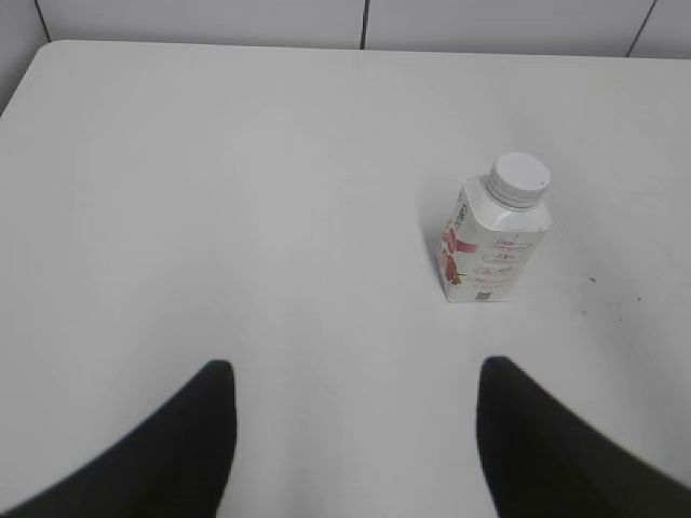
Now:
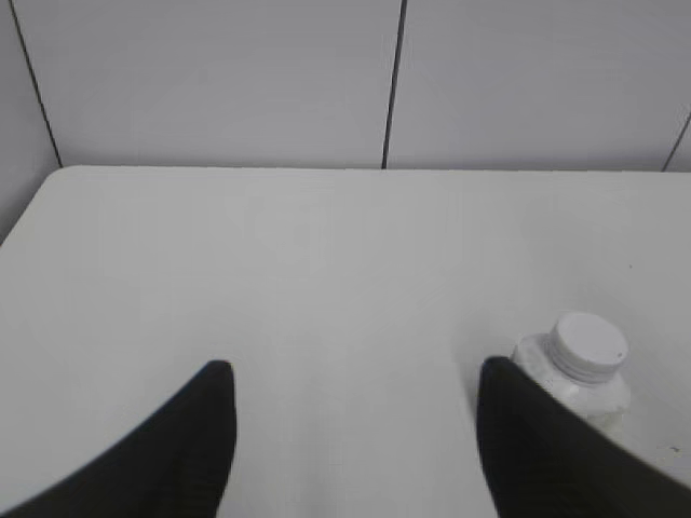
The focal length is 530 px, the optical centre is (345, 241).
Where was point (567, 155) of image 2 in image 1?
[537, 39]
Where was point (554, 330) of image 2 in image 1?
[493, 168]
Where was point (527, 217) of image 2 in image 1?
[494, 96]
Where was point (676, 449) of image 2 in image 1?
[595, 280]
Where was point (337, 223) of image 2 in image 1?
[317, 99]
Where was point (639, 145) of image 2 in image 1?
[606, 29]
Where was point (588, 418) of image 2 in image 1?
[516, 240]
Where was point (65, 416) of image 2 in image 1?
[81, 251]
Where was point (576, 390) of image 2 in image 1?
[507, 214]
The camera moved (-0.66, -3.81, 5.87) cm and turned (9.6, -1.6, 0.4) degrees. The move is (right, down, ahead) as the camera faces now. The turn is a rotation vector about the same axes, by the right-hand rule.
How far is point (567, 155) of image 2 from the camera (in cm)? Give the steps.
Same point in image 1: (537, 39)
Lens distortion: small
Without the rotation = (537, 39) rotated by (-9.6, 1.6, -0.4) degrees = (543, 133)
Parallax in x = 543 - 567 = -24 px
Pixels from centre = 543 - 345 = 198 px
Depth = (focal length * move right - pixels from centre * move ahead) / parallax = (530 * (-0.66) - 198 * 5.87) / (-24) = (-349.8 - 1162.26) / (-24) = -1512.06 / (-24) = 63.0 cm
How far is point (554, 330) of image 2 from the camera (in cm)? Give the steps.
Same point in image 1: (493, 168)
Lens distortion: small
Without the rotation = (493, 168) rotated by (-9.6, 1.6, -0.4) degrees = (507, 256)
Parallax in y = 256 - 330 = -74 px
Pixels from centre = 256 - 241 = 15 px
Depth = (focal length * move down - pixels from centre * move ahead) / parallax = (530 * (-3.81) - 15 * 5.87) / (-74) = (-2019.3 - 88.05) / (-74) = -2107.35 / (-74) = 28.5 cm
